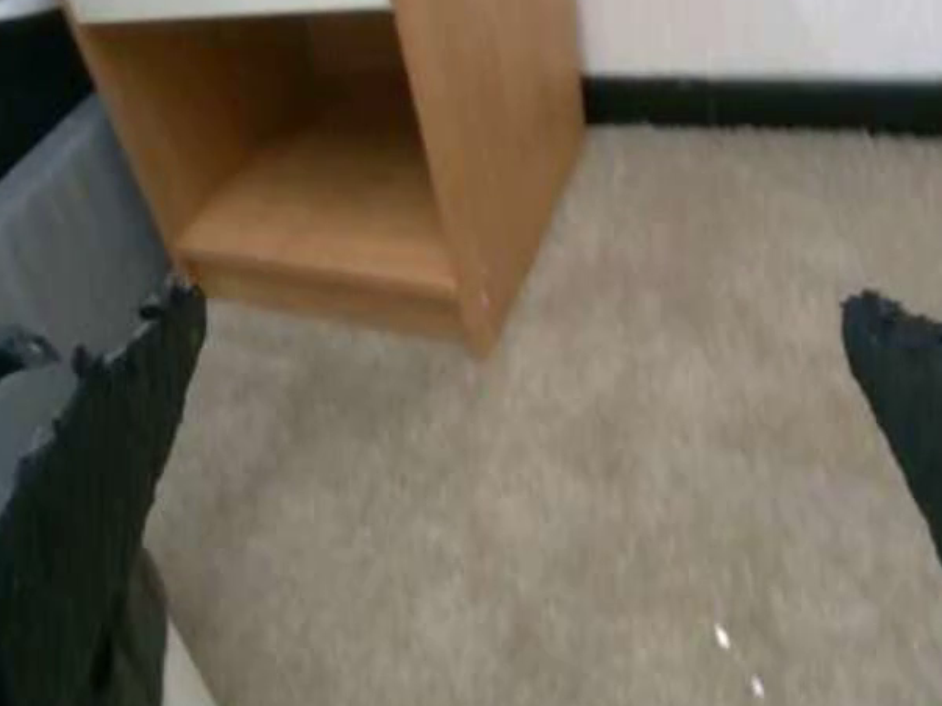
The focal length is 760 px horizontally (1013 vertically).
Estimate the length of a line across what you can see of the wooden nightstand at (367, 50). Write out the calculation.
Physical size: about 51.9 cm
Opposite edges: (83, 50), (577, 50)
Size in the image = 577 - 83 = 494 px
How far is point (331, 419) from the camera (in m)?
0.74
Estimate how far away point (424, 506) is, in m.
0.65
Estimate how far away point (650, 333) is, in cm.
70.8
